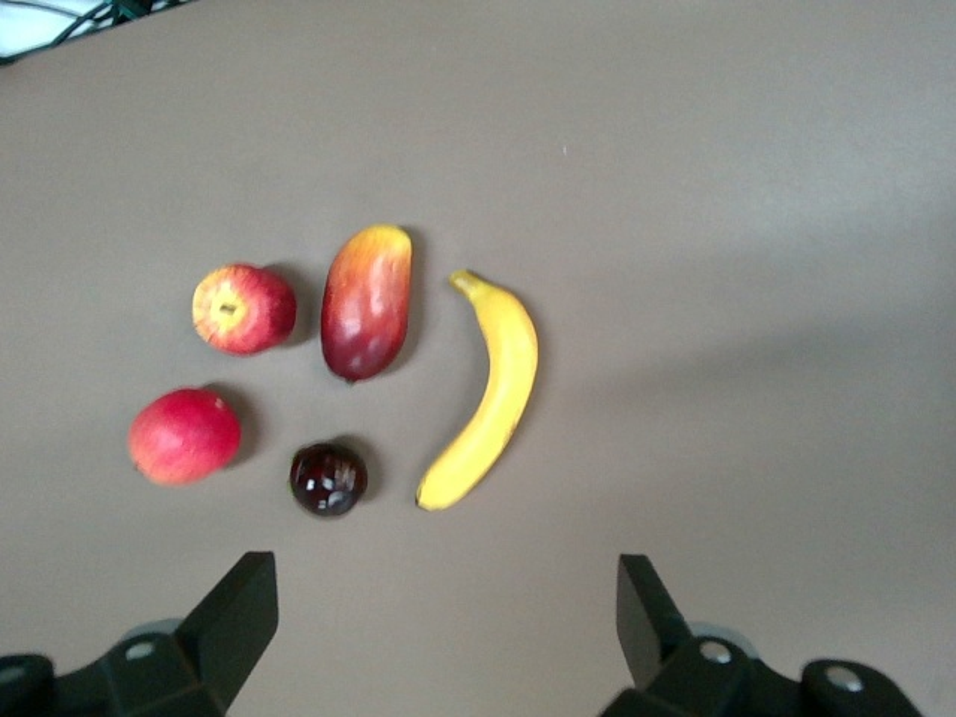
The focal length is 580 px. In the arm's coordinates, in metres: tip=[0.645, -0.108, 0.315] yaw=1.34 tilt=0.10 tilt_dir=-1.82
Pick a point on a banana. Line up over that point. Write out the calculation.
Banana: at (490, 396)
Spot straight below the gripper: (505, 415)
Gap right in the image ≈ -0.011 m
Gap up in the image ≈ 0.015 m
Image right, in the arm's axes = (cos(yaw), sin(yaw)) = (cos(1.34), sin(1.34)) = (0.229, 0.973)
Image up, in the arm's axes = (-sin(yaw), cos(yaw)) = (-0.973, 0.229)
Move = gap right × image right + gap up × image up = -0.011 × (0.229, 0.973) + 0.015 × (-0.973, 0.229) = (-0.017, -0.007) m
New position = tip + move = (0.645, -0.108) + (-0.017, -0.007) = (0.628, -0.115) m
Distance to move = √((-0.017)² + (-0.007)²) = 0.018 m
Already lined up (within 0.02 m)? 0.018 < 0.02, so yes
